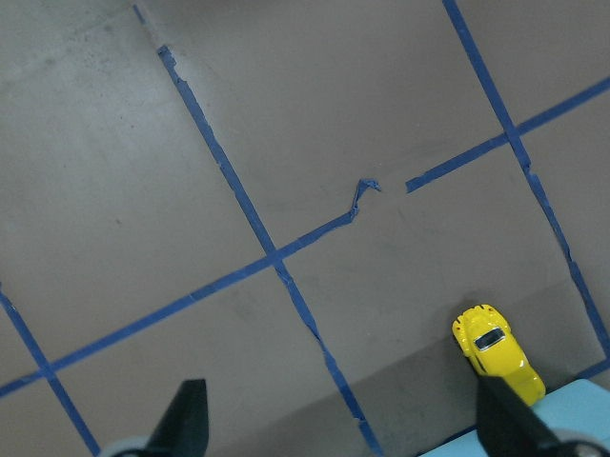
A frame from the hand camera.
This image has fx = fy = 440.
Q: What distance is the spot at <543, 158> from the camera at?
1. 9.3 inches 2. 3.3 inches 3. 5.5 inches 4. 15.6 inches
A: 4
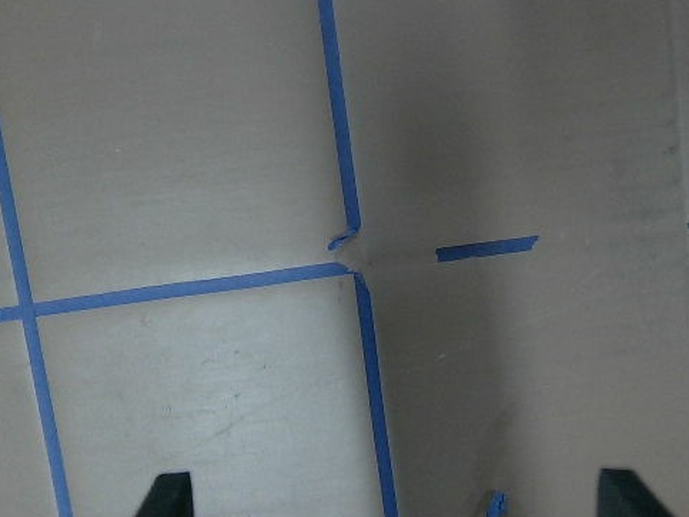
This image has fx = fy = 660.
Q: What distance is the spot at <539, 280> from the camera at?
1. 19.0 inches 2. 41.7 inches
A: 1
